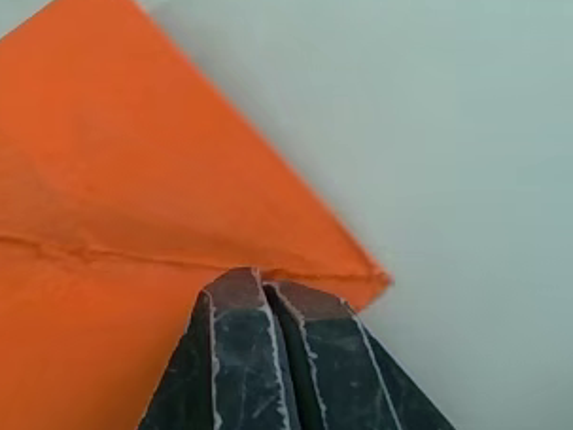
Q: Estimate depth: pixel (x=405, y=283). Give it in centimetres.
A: Maybe 10.8 cm.
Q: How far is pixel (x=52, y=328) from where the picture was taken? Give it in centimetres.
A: I'd say 10.4 cm.
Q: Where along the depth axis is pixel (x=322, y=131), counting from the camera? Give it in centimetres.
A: Around 12.2 cm.
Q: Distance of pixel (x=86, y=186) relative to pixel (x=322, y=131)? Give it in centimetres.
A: Straight line: 3.9 cm.
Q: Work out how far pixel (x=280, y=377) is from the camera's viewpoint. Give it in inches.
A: Maybe 2.8 in.
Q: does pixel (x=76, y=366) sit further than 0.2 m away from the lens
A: no
